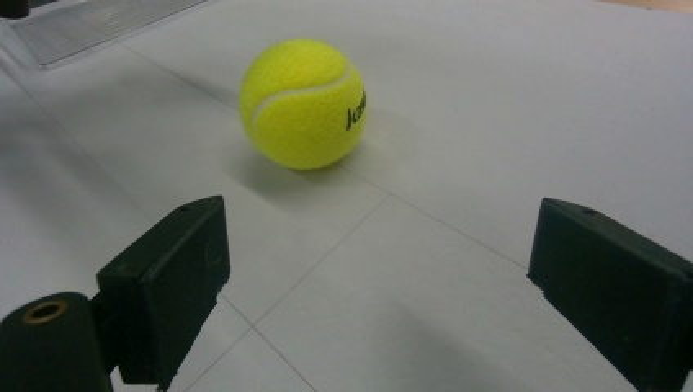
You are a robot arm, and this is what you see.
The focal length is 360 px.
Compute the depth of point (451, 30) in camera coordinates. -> approx. 30.6cm
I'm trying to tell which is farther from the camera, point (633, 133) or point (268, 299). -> point (633, 133)
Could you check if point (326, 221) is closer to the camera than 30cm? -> yep
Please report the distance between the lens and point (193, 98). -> approx. 27.0cm
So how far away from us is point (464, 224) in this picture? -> approx. 17.0cm
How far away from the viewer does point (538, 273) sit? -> approx. 9.2cm
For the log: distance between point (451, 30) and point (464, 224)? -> approx. 21.1cm
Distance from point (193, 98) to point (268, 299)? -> approx. 18.6cm
